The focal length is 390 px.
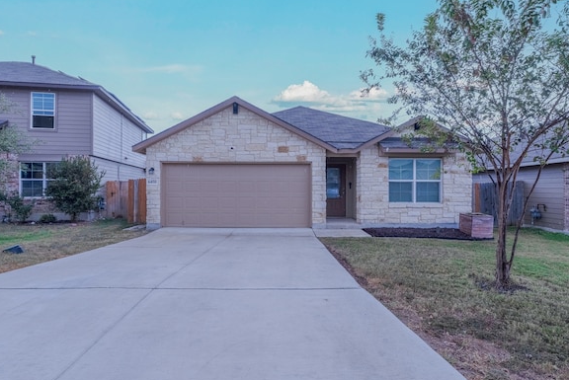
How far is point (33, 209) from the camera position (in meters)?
15.7

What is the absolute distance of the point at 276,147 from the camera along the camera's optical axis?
13.4 m

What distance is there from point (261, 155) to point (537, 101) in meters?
8.82

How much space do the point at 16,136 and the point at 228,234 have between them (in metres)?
6.75

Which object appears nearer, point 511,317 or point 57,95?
point 511,317

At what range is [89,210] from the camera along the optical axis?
50.6 feet

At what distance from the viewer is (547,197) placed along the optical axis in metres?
14.1

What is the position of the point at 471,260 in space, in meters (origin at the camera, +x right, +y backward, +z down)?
(3.92, -8.27, 1.47)

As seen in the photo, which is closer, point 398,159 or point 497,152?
point 497,152

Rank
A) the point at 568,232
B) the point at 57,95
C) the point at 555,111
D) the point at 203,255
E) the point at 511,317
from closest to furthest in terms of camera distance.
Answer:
the point at 511,317 < the point at 555,111 < the point at 203,255 < the point at 568,232 < the point at 57,95

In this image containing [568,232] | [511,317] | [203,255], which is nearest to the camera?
[511,317]

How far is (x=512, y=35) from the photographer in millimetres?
5746

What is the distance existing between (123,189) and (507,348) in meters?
16.1

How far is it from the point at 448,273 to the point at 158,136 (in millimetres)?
9992

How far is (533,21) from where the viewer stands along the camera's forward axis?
5556 mm

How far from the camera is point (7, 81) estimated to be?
1515 cm

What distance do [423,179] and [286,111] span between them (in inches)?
308

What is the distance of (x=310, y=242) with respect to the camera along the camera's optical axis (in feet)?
34.4

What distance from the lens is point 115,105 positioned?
723 inches

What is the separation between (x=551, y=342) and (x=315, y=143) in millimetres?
9974

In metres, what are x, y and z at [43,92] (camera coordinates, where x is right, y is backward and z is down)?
(-10.05, -15.84, -4.09)

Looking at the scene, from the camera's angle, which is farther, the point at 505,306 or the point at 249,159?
the point at 249,159

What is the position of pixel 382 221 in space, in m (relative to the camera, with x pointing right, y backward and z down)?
(3.43, -13.65, 1.10)
